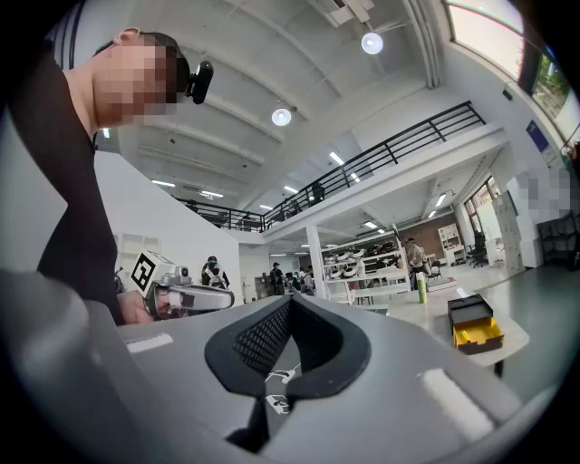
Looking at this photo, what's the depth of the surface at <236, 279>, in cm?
287.1
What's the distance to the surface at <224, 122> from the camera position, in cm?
398.3
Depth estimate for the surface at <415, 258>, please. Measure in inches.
114.0
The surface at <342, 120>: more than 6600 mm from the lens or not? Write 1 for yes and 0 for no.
0
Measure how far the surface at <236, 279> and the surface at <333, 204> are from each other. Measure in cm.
298.5
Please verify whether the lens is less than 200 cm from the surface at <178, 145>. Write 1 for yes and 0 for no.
0
